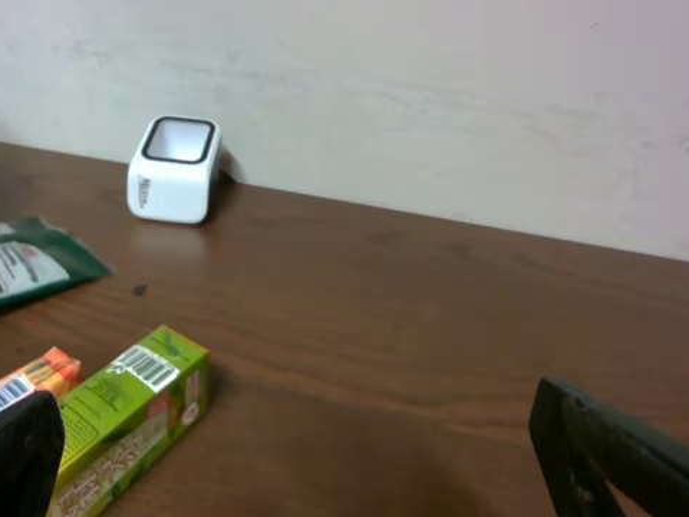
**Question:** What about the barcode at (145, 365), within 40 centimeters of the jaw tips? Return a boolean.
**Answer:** true

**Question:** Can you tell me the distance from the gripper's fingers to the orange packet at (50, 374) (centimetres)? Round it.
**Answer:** 19

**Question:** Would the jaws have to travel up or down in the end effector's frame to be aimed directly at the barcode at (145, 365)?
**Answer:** down

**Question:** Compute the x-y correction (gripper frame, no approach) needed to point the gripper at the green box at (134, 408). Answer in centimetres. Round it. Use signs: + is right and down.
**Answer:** -8, 9

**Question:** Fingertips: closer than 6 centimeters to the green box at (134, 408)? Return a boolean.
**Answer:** false

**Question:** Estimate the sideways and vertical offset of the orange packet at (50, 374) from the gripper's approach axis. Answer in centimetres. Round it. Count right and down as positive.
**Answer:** -12, 8

